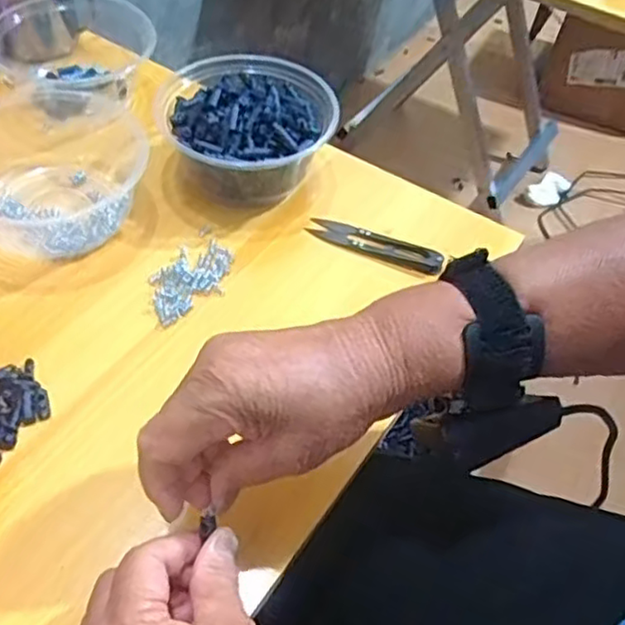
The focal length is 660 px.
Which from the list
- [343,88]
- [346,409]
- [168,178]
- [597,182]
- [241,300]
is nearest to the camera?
[346,409]

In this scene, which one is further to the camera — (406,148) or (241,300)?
(406,148)

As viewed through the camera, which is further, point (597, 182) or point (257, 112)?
point (597, 182)

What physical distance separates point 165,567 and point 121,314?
0.200 metres

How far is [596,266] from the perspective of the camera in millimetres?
299

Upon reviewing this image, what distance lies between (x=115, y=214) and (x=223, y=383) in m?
0.251

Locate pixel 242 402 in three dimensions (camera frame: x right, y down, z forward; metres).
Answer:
(-0.029, 0.038, 0.271)

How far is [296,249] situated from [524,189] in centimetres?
89.3

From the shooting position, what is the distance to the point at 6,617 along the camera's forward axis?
0.310 meters

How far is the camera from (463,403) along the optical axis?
32.4 centimetres

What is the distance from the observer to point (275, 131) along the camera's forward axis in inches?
18.71

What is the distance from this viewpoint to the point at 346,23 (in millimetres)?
1289

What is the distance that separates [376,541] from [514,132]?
121.9 cm

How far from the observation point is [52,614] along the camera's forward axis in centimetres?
31.5

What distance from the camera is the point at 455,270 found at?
318 millimetres

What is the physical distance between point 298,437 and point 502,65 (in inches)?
55.19

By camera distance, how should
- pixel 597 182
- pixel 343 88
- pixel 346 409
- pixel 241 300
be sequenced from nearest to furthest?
1. pixel 346 409
2. pixel 241 300
3. pixel 597 182
4. pixel 343 88

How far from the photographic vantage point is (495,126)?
4.592 ft

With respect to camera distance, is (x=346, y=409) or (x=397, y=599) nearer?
(x=346, y=409)

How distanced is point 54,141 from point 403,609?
0.440 metres

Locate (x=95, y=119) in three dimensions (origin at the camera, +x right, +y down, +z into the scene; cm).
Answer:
(-18.4, -16.2, 55.7)

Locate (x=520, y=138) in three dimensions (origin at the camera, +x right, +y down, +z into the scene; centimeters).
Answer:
(42.0, -35.1, 140.4)

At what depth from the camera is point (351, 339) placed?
0.295 metres
